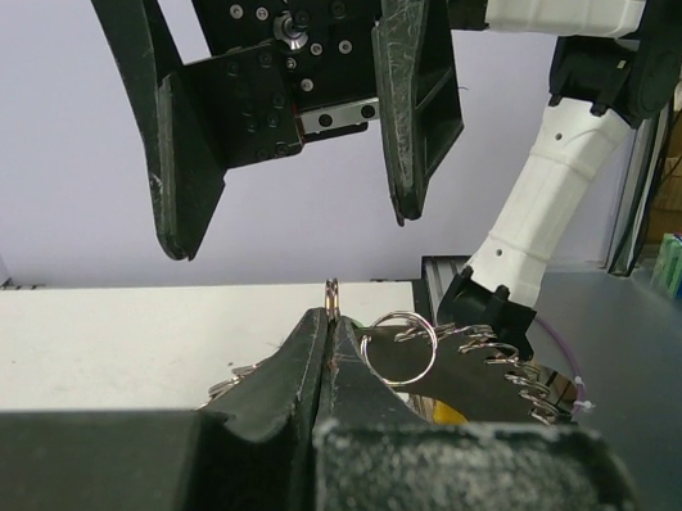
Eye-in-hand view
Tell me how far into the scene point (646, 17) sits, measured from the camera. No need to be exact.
0.38 m
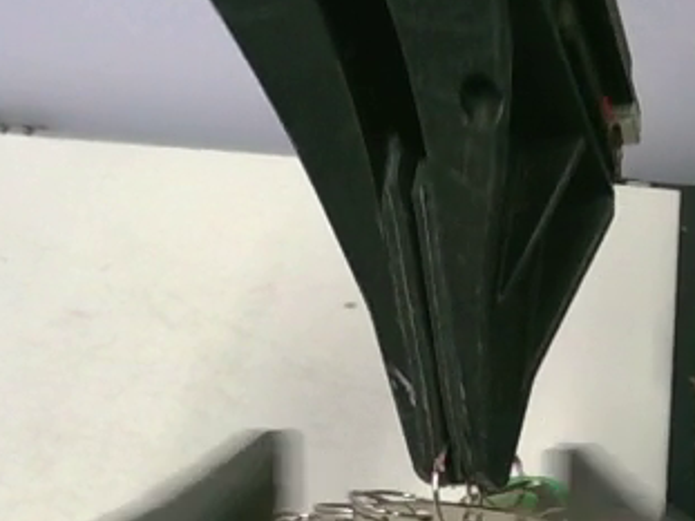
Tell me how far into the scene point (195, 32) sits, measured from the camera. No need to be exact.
0.86 m
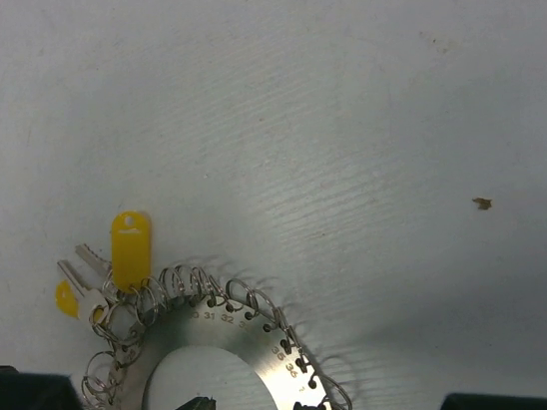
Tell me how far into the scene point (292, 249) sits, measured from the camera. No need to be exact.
0.19 m
